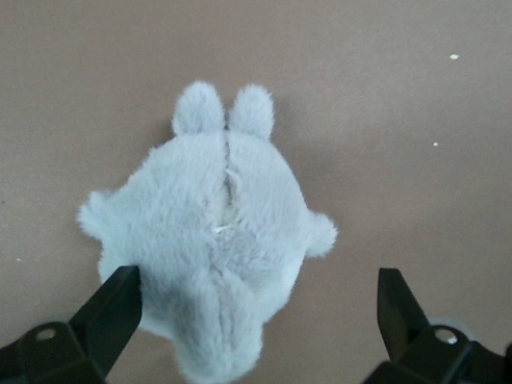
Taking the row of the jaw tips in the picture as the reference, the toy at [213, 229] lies above it.
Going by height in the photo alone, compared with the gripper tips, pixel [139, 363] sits lower.
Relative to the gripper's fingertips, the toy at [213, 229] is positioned 1.5 cm left, 3.0 cm up and 1.4 cm back.
